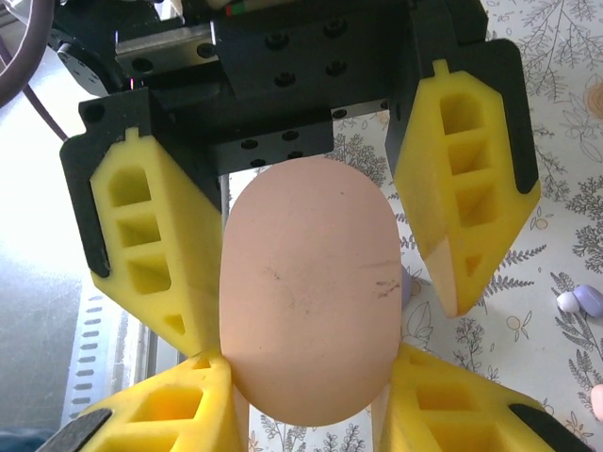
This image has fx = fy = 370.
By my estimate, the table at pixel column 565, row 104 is 28.5 centimetres from the camera.
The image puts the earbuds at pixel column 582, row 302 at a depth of 22.3 centimetres.
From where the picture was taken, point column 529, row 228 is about 25.8 centimetres away.
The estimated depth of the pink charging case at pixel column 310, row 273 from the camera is 7.9 centimetres.
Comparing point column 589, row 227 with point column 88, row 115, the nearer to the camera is point column 88, row 115.
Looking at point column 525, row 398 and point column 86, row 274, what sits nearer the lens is point column 525, row 398.
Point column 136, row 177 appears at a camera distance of 9.9 centimetres.
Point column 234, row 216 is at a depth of 8.3 centimetres.
